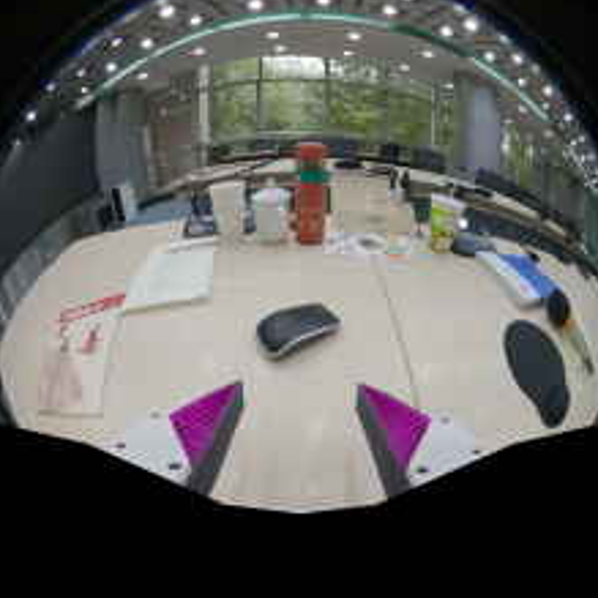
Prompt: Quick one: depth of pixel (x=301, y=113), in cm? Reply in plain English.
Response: From the viewpoint of this photo, pixel (x=301, y=113) is 385.2 cm away.

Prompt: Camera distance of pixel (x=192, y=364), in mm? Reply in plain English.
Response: The distance from the camera to pixel (x=192, y=364) is 273 mm.

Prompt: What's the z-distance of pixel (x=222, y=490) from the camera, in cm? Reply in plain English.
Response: Pixel (x=222, y=490) is at a depth of 15.4 cm.

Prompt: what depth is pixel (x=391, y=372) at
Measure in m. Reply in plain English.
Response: Along the camera's viewing axis, pixel (x=391, y=372) is 0.261 m out.

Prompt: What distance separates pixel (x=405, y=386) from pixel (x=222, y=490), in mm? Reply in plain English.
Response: The actual distance between pixel (x=405, y=386) and pixel (x=222, y=490) is close to 225 mm.

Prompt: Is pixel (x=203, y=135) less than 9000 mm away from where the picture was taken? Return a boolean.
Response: True

